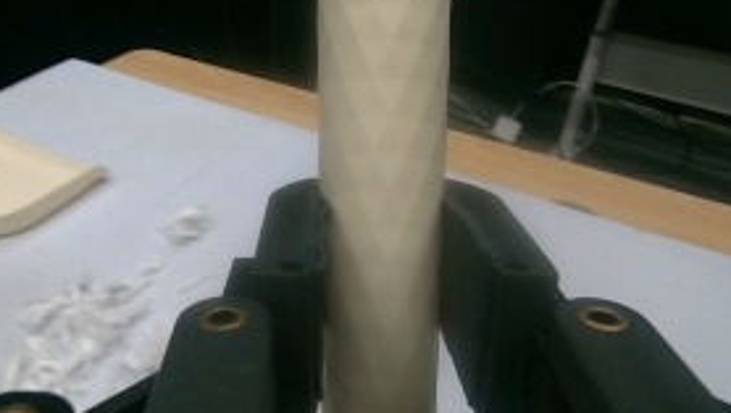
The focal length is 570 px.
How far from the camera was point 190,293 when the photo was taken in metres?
0.35

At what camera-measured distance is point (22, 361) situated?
30.3cm

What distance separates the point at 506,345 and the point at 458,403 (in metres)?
0.24

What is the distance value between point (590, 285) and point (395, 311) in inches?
12.38

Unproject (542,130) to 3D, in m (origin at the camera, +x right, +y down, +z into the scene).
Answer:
(0.547, -0.236, 1.807)

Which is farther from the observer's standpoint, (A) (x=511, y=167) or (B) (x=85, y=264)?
(A) (x=511, y=167)

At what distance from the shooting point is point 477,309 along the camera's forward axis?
81mm

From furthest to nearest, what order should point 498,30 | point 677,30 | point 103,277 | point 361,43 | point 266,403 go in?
point 498,30, point 677,30, point 103,277, point 361,43, point 266,403

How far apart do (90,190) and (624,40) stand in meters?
1.53

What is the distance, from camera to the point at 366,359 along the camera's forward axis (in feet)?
0.31

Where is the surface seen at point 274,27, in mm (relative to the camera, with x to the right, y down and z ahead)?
(-260, -509, 1621)

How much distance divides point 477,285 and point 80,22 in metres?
1.30

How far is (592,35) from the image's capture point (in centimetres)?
159.5

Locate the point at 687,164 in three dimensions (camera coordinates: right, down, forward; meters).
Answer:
(0.923, -0.120, 1.691)

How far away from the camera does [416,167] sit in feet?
0.30

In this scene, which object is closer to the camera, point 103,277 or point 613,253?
point 103,277

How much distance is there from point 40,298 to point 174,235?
0.306 ft

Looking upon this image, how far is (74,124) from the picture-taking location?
0.51 metres

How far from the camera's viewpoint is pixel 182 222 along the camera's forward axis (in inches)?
16.05

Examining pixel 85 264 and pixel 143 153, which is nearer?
pixel 85 264

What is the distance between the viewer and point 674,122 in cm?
176.6

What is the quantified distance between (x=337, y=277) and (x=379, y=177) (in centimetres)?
1.8

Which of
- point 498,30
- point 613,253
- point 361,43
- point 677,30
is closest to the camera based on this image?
point 361,43
